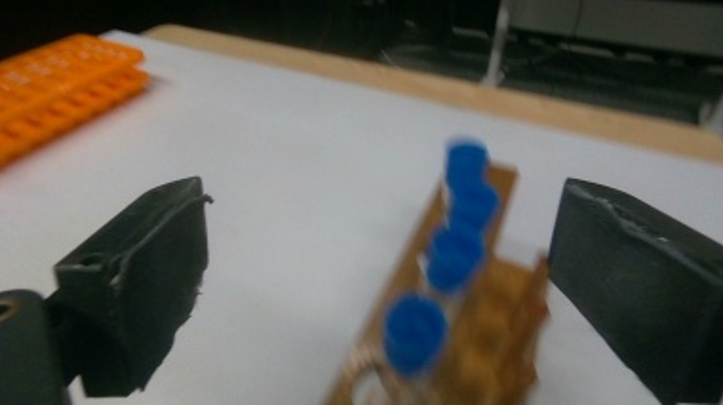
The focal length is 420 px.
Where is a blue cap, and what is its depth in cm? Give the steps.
Location: (415, 326)
Opposite edges: (415, 295), (415, 373)
Size in the image = 373 - 295 = 78 px
Physical size: about 2.0 cm
Depth = focal length * physical size / size in the image = 420 * 2.0 / 78 = 10.8 cm
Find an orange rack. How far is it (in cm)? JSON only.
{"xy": [16, 103], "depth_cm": 38.4}
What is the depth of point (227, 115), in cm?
44.0
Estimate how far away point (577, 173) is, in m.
0.337
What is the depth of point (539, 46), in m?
1.966
